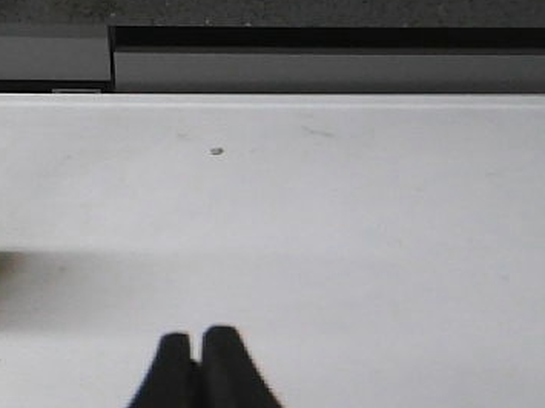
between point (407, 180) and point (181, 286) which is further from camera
point (407, 180)

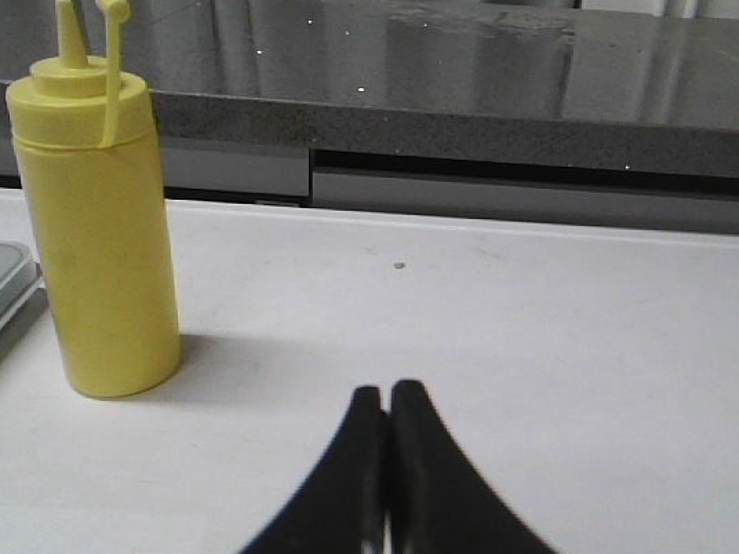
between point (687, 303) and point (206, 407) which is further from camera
point (687, 303)

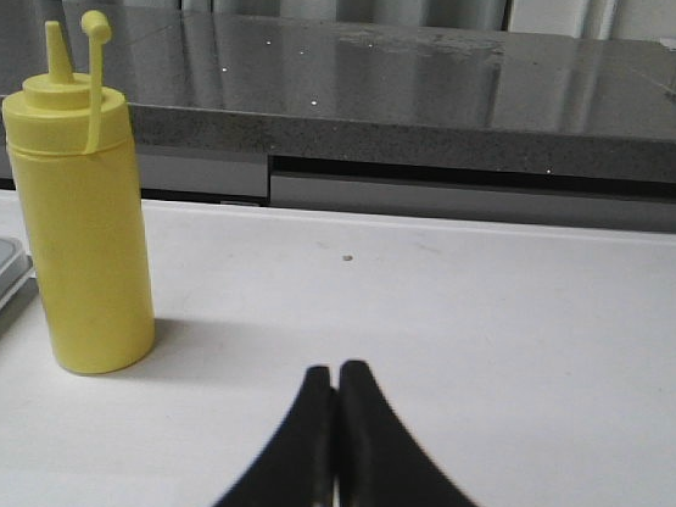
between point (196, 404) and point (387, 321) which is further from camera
point (387, 321)

